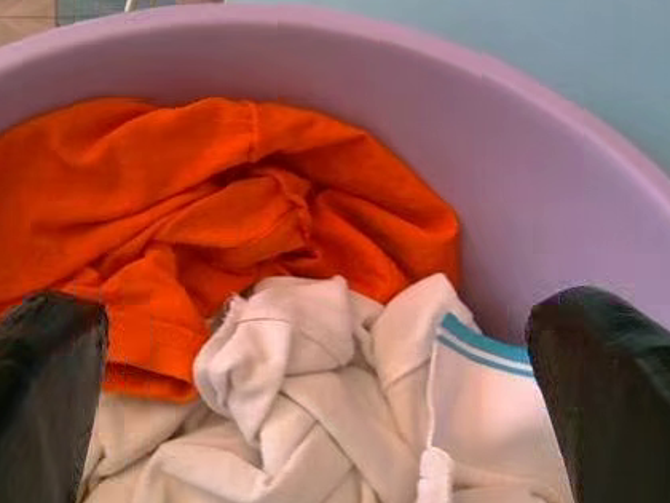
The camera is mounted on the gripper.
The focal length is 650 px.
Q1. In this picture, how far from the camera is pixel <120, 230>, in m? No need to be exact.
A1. 0.22 m

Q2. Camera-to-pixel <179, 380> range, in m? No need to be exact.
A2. 0.21 m

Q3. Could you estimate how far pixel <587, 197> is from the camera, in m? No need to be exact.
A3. 0.25 m

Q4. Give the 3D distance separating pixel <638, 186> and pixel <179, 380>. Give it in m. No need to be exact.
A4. 0.17 m

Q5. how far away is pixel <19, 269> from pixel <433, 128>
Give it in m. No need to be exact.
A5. 0.16 m

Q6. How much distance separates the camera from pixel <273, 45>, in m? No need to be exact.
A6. 0.24 m

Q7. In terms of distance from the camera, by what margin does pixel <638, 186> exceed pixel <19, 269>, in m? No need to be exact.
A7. 0.03 m

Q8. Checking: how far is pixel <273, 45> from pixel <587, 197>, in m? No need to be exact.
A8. 0.13 m

